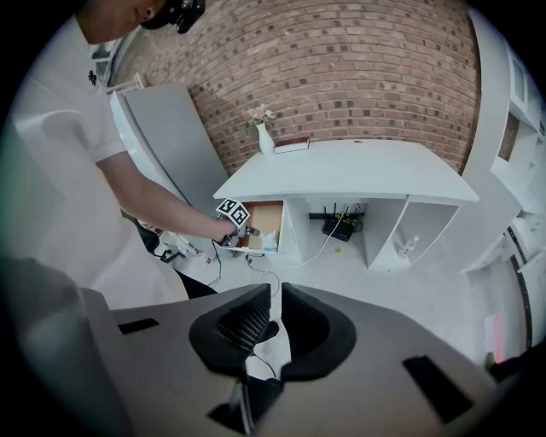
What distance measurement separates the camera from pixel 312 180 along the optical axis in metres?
0.49

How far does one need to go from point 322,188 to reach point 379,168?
0.29 m

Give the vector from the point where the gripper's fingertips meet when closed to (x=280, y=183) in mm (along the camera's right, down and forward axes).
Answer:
(42, -188, 425)

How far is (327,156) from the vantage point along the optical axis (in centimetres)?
61.5

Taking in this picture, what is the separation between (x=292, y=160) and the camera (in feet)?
2.21

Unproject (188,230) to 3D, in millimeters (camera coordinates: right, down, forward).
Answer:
(-231, 38, 319)

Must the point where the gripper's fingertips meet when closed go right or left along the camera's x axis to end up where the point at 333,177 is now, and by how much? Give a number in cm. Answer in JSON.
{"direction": "right", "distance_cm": 25.2}

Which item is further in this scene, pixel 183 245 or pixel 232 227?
pixel 183 245

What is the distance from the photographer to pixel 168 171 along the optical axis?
2.206 ft

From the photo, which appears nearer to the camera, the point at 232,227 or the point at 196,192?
the point at 232,227

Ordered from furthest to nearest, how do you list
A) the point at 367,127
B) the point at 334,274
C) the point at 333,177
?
the point at 334,274 → the point at 367,127 → the point at 333,177

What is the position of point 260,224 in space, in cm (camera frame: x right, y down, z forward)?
(-6.7, 5.2, 76.6)

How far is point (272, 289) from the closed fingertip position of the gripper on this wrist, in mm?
1015

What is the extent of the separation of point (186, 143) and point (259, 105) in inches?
23.37

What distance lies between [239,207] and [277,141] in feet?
2.47

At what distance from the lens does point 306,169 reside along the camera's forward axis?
0.56m

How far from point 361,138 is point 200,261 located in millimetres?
1935

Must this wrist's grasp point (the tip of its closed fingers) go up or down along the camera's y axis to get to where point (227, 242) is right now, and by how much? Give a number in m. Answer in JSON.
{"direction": "down", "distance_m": 0.040}

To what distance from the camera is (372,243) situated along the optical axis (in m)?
0.80

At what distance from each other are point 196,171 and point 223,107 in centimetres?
55.0

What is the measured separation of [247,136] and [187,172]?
0.55m

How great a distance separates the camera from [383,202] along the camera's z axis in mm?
632

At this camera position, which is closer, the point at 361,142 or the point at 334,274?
the point at 361,142

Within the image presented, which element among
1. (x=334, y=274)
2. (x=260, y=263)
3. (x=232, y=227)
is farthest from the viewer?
(x=260, y=263)

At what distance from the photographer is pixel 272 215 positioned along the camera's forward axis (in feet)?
2.46

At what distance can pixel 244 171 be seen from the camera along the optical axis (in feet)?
2.46

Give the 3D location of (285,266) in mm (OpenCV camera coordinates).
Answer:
(117, 437, 1073)
